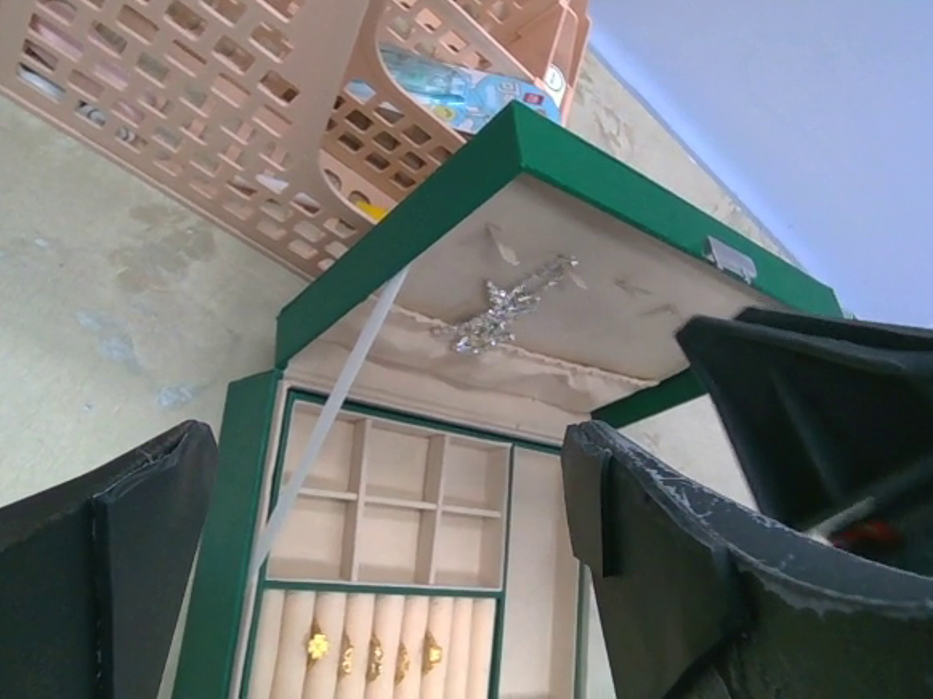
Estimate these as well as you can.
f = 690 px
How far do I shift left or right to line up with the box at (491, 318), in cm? 3.6 centimeters right
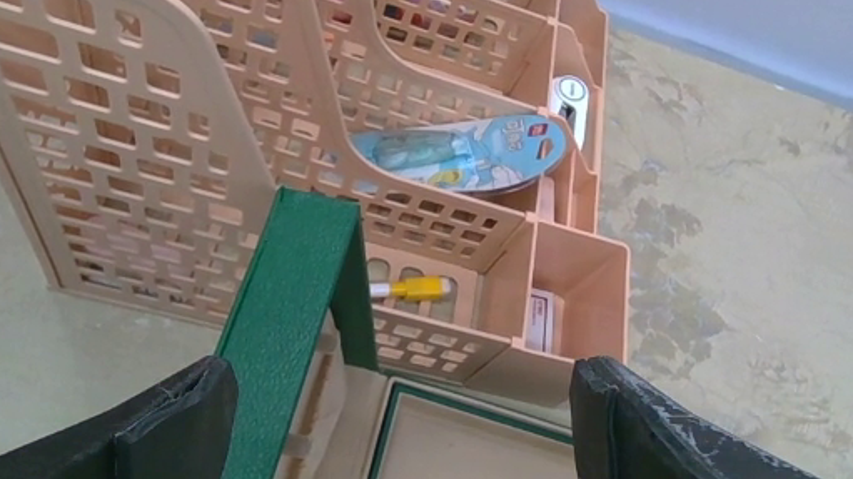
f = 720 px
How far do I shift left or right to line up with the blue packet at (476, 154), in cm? 2.5 centimeters right
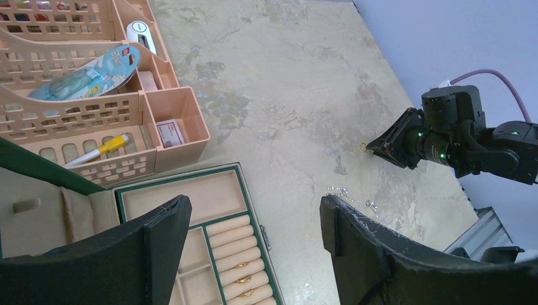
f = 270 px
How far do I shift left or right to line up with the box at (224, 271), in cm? 5.2 centimeters left
